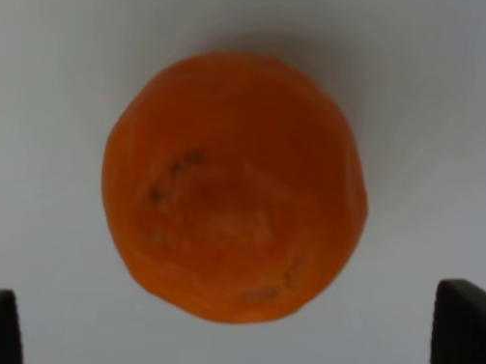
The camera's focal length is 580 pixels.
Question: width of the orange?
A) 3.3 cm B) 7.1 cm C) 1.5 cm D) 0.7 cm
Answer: B)

